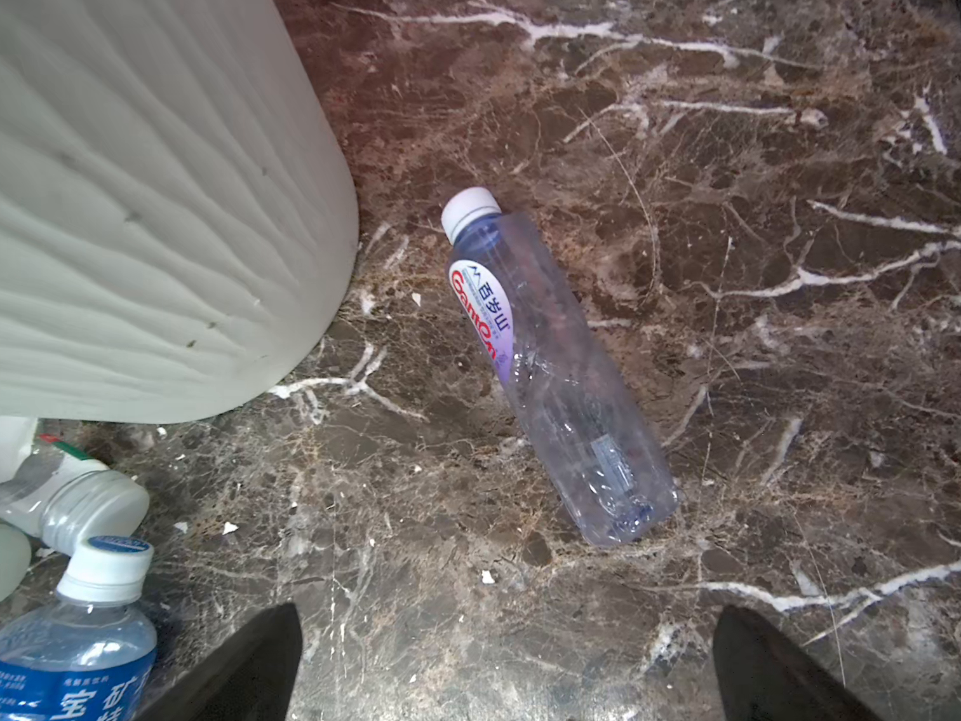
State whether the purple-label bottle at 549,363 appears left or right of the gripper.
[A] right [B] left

A

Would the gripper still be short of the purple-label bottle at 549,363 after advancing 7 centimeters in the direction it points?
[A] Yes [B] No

A

